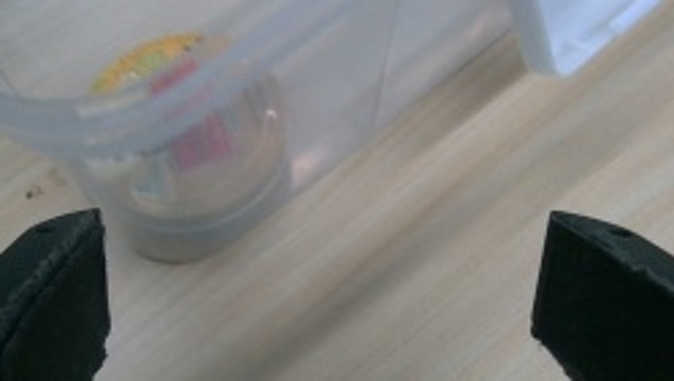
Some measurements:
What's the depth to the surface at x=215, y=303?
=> about 195 mm
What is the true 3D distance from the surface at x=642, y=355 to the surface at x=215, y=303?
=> about 142 mm
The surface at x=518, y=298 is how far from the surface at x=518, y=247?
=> about 18 mm
